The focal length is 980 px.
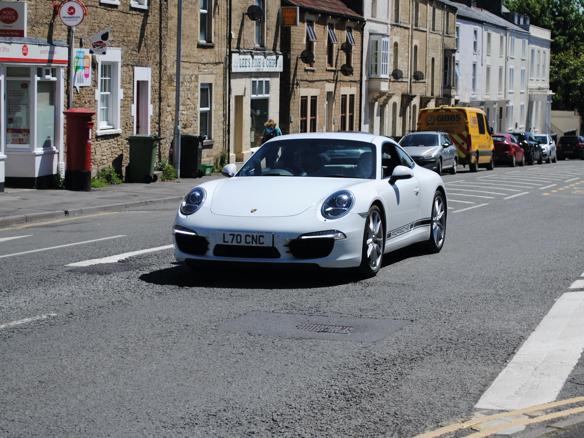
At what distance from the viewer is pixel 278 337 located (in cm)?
746

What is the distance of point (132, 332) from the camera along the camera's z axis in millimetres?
7564

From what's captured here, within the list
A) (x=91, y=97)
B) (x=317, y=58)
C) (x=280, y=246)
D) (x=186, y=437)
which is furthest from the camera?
(x=317, y=58)

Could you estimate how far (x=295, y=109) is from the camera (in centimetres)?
4081

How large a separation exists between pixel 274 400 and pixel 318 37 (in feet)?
126

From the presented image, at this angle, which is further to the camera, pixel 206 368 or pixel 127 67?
pixel 127 67

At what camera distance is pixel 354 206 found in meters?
9.93

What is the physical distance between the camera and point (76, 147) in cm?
2296

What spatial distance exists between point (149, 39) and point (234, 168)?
18.0 m

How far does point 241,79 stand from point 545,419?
30151 millimetres

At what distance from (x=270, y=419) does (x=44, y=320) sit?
3149 millimetres

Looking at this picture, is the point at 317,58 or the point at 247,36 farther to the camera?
the point at 317,58

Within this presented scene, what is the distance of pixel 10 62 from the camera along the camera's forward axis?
21527mm

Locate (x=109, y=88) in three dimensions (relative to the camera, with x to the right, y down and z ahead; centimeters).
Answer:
(-493, -354, 2670)

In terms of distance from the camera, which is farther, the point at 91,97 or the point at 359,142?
the point at 91,97

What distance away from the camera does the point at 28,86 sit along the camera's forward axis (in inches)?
897

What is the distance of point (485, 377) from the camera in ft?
21.3

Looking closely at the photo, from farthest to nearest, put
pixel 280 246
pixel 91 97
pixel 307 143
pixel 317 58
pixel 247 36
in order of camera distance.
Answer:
pixel 317 58, pixel 247 36, pixel 91 97, pixel 307 143, pixel 280 246

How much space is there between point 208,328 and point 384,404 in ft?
7.44

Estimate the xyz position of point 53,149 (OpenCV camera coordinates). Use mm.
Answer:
(-5722, -1671, 23742)

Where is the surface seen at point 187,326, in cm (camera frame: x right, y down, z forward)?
(-83, 85, 779)

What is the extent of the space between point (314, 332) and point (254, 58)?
28907mm

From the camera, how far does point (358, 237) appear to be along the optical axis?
993 centimetres
